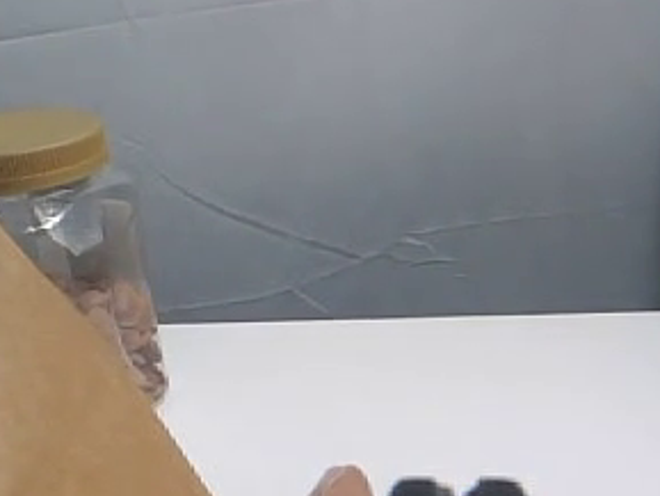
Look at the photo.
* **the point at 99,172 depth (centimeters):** 58.3
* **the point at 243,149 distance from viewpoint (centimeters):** 95.0
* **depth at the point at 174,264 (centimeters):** 98.7
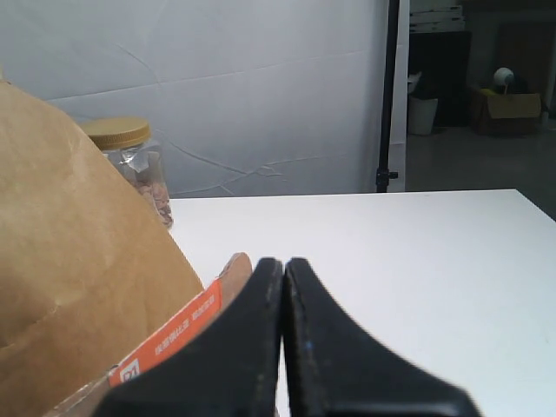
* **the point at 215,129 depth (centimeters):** 93.3
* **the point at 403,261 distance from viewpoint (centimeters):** 52.4
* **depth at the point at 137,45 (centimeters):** 86.4
